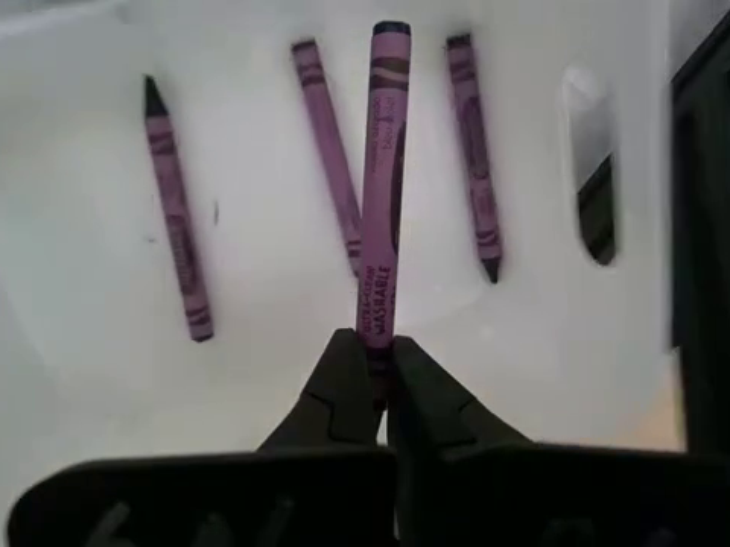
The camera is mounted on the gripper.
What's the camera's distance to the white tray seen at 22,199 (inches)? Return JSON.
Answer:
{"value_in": 6.0}
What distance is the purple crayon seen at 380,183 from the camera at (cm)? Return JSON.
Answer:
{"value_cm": 9.8}
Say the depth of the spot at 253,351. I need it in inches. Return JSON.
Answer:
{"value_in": 7.3}
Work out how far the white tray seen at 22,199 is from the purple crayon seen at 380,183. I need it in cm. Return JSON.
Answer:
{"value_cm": 12.8}
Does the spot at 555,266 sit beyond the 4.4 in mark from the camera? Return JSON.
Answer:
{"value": true}
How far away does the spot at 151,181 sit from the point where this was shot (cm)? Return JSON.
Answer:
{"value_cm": 15.9}
